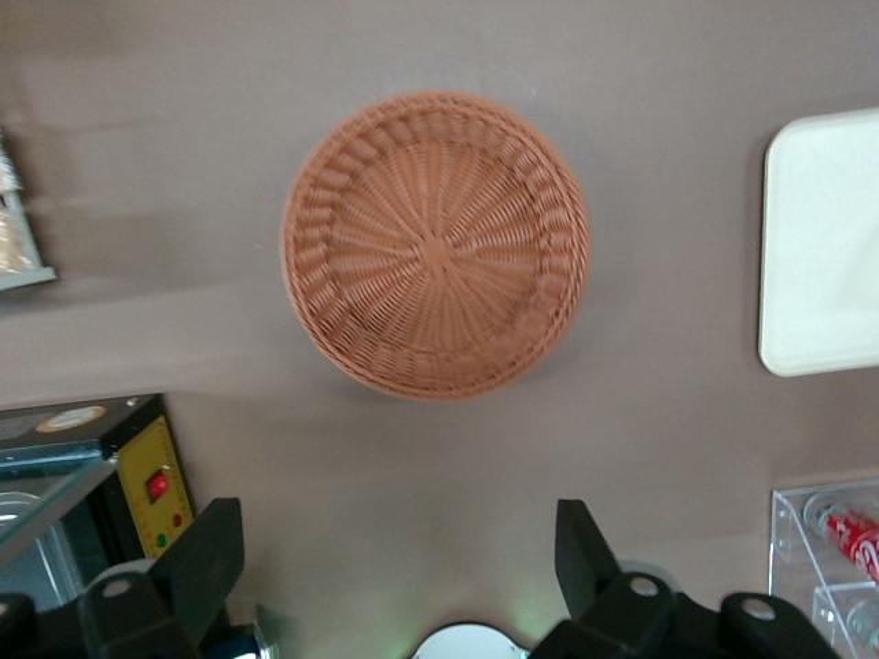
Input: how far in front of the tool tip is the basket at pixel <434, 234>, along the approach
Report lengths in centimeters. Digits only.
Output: 39.8
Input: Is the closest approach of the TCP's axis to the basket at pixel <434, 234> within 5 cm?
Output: no
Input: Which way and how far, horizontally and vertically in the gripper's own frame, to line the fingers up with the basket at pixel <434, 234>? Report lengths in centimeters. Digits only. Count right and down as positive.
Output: (0.6, -9.2)
